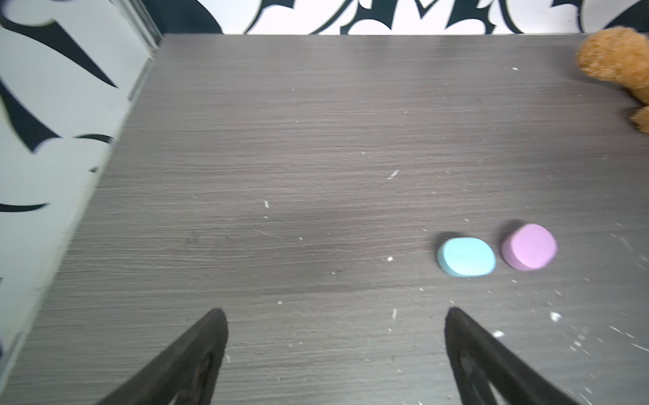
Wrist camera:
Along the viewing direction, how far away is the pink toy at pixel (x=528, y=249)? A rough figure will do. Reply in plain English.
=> Somewhere near 11 inches.
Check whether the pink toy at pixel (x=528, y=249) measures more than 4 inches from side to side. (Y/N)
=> N.
